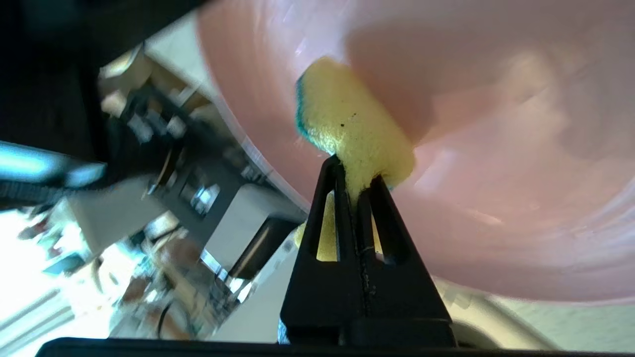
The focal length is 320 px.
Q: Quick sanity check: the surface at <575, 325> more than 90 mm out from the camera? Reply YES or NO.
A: YES.
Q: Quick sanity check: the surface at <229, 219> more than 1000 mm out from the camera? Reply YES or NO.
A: NO.
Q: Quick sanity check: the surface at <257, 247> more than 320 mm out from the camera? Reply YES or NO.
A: YES.
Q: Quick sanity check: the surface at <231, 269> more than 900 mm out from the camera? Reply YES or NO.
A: NO.
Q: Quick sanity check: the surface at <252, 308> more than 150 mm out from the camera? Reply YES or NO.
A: YES.
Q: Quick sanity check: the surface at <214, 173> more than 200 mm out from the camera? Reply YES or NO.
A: YES.
